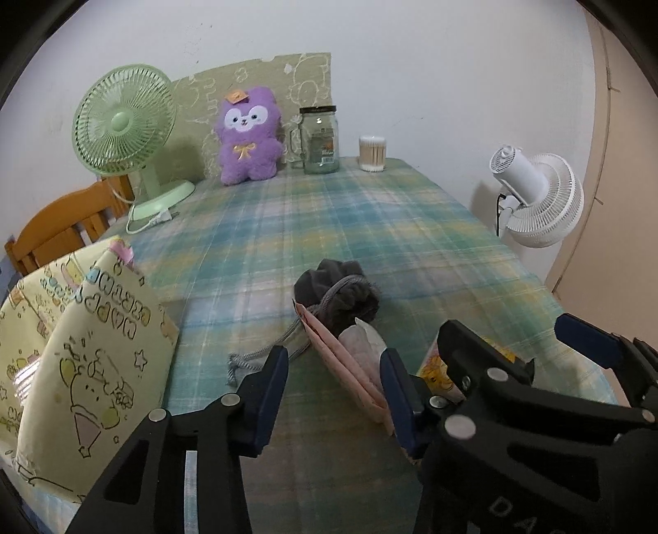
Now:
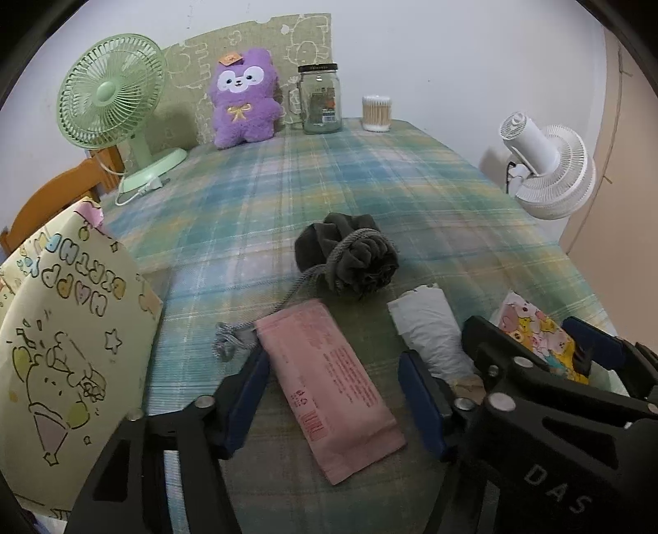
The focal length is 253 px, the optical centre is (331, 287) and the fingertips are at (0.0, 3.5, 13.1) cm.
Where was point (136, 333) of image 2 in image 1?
[158, 355]
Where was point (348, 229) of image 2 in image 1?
[338, 275]
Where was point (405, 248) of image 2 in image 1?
[389, 289]
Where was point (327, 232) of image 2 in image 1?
[320, 278]
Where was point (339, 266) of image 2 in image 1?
[329, 308]
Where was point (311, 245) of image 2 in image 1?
[307, 288]
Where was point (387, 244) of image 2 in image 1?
[369, 289]
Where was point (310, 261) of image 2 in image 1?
[307, 301]
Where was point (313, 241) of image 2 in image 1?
[308, 285]
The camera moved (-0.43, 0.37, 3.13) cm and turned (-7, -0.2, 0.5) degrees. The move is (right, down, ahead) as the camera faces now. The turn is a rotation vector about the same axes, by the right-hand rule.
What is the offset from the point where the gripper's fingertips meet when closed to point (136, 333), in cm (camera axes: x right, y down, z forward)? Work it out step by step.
In image 1: (158, 355)
Lens distortion: too large to triangulate
Depth ≈ 11.4 cm
Right of the camera ≈ -11.4 cm
Down from the camera ≈ 2.7 cm
From the fingertips = (right, down, depth) − fingertips = (-11.4, 2.7, 11.4) − (0.0, 3.5, 13.1) = (-11.4, -0.8, -1.7) cm
Between the fingers? no
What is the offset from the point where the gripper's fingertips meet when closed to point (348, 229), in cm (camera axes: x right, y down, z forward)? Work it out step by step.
In image 1: (338, 275)
Lens distortion: small
With the camera's turn undone = (338, 275) rotated by (7, 0.2, -0.5) degrees = (339, 244)
Shift in y = 244 − 229 = 15 px
Pixels from centre = 244 − 287 = -43 px
Depth = (focal length × move down − pixels from centre × move ahead) ÷ shift = (253 × 0.37 − (-43) × 3.13) ÷ 15 = (93.61 − (-134.59)) ÷ 15 = 228.2 ÷ 15 = 15.2 cm
Right of the camera = (x − centre x) × depth ÷ focal length = (348 − 331) × 15.2 ÷ 253 = 1.0 cm
Down from the camera = (y − centre y) × depth ÷ focal length = (229 − 287) × 15.2 ÷ 253 = -3.5 cm
From the fingertips = (right, down, depth) − fingertips = (1.0, -3.5, 15.2) − (0.0, 3.5, 13.1) = (1.0, -7.0, 2.1) cm
Between the fingers? no
